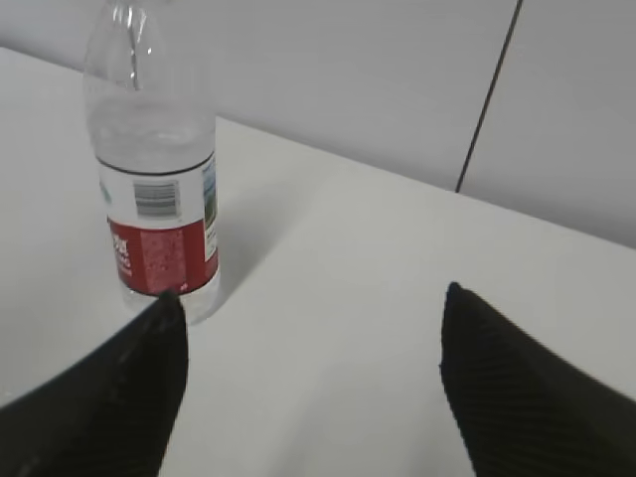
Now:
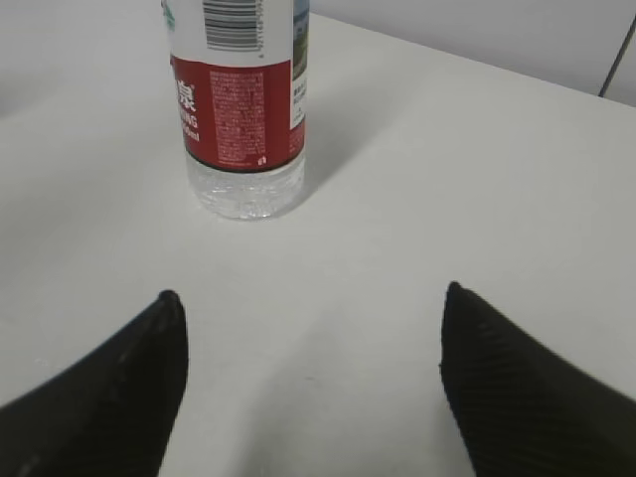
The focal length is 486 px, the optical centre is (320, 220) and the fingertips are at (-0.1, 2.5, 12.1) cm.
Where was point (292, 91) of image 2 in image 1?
[206, 236]
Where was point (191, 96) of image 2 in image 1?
[125, 246]
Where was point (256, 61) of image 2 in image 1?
[176, 223]
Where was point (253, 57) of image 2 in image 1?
[174, 221]
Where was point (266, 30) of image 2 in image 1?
[183, 204]
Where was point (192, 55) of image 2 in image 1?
[126, 221]
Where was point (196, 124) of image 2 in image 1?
[129, 264]
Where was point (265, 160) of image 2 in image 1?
[187, 285]
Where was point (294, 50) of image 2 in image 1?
[205, 211]
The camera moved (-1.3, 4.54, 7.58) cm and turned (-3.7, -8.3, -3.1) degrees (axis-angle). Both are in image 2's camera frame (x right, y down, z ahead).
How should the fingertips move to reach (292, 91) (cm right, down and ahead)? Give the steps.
Same point in image 1: (206, 236)
Lens distortion: small
Without the rotation = (206, 236) rotated by (3.7, 8.3, 3.1) degrees = (278, 200)
Disparity in y = 200 - 91 = 109 px
Pixels from centre = 200 - 220 = -20 px
Depth = (focal length * move down - pixels from centre * move ahead) / disparity = (486 * 4.54 - (-20) * 7.58) / 109 = (2206.44 - (-151.6)) / 109 = 2358.04 / 109 = 21.6 cm
Right of the camera = (x - centre x) * depth / focal length = (292 - 320) * 21.6 / 486 = -1.2 cm
Down from the camera = (y - centre y) * depth / focal length = (91 - 220) * 21.6 / 486 = -5.7 cm
Offset = (right, down, depth) - fingertips = (-1.2, -5.7, 21.6) - (-0.1, 2.5, 12.1) = (-1.1, -8.2, 9.5) cm
Is that point where the fingertips would close? no
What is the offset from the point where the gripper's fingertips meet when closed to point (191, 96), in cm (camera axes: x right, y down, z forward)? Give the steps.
Same point in image 1: (125, 246)
Lens distortion: small
Without the rotation = (125, 246) rotated by (3.7, 8.3, 3.1) degrees = (203, 206)
Disparity in y = 206 - 96 = 110 px
Pixels from centre = 206 - 220 = -14 px
Depth = (focal length * move down - pixels from centre * move ahead) / disparity = (486 * 4.54 - (-14) * 7.58) / 110 = (2206.44 - (-106.12)) / 110 = 2312.56 / 110 = 21.0 cm
Right of the camera = (x - centre x) * depth / focal length = (191 - 320) * 21.0 / 486 = -5.6 cm
Down from the camera = (y - centre y) * depth / focal length = (96 - 220) * 21.0 / 486 = -5.4 cm
Offset = (right, down, depth) - fingertips = (-5.6, -5.4, 21.0) - (-0.1, 2.5, 12.1) = (-5.5, -7.9, 8.9) cm
Is that point where the fingertips would close? no
